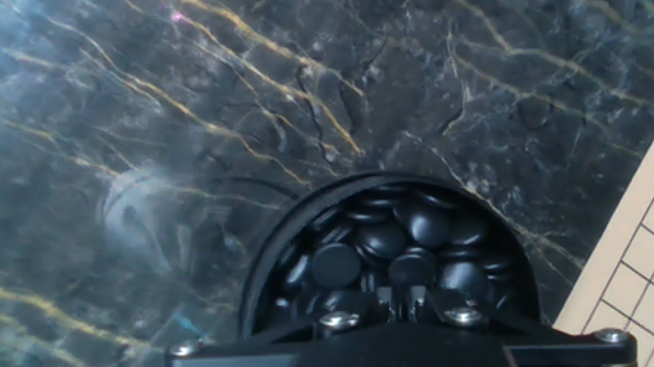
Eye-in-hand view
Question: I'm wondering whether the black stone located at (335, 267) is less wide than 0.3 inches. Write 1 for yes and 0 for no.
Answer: 0

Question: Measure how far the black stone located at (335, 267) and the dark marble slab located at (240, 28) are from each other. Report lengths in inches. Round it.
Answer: 5 inches.

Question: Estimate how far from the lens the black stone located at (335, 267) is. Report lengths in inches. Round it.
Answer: 11 inches.

